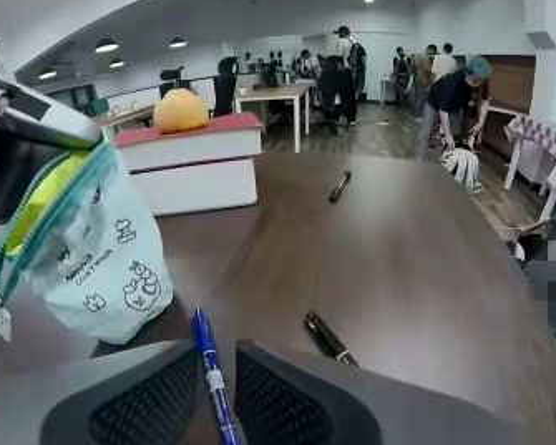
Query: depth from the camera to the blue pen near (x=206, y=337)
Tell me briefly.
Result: 20.7 cm from the camera.
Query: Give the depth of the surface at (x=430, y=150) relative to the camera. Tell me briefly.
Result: About 321.4 cm.
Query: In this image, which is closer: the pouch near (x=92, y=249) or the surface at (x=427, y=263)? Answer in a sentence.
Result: The pouch near (x=92, y=249) is closest.
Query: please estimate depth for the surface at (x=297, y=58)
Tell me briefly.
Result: Depth: 483.2 cm.
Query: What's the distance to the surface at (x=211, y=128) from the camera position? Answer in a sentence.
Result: It's 37.2 cm away.
